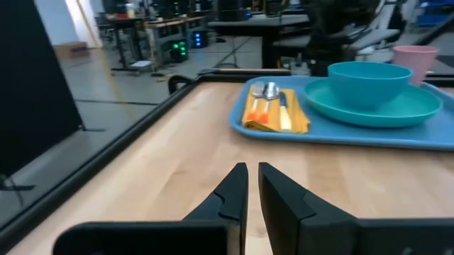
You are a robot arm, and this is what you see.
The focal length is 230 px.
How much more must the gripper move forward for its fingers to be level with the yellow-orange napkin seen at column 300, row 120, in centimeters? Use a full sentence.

To be level with the yellow-orange napkin seen at column 300, row 120, the gripper must still advance 32.3 cm.

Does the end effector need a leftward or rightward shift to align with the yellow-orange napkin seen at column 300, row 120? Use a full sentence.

For alignment with the yellow-orange napkin seen at column 300, row 120, the direction of travel is right.

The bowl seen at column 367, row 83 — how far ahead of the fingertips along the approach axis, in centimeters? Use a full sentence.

The fingertips would come level with the bowl seen at column 367, row 83 after a forward move of 31.5 cm.

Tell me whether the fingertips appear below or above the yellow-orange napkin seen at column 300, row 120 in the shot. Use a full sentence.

The fingertips appear below the yellow-orange napkin seen at column 300, row 120 in the shot.

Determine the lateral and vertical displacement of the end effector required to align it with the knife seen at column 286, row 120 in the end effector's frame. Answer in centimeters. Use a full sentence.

Aligning the claw with the knife seen at column 286, row 120 in the tool frame takes 9.7 cm to the right and 7.6 cm down.

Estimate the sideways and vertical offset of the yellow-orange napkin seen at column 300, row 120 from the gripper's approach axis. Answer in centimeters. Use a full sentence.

In the gripper's frame, pointing the fingers straight at the yellow-orange napkin seen at column 300, row 120 calls for a shift of 12.5 cm to the right and 7.7 cm down.

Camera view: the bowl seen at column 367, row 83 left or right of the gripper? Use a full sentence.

Horizontally, the bowl seen at column 367, row 83 is offset from the gripper to the right.

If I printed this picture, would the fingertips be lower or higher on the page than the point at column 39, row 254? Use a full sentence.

In the picture, the fingertips appear higher than the point at column 39, row 254.

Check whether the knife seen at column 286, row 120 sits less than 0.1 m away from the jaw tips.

no

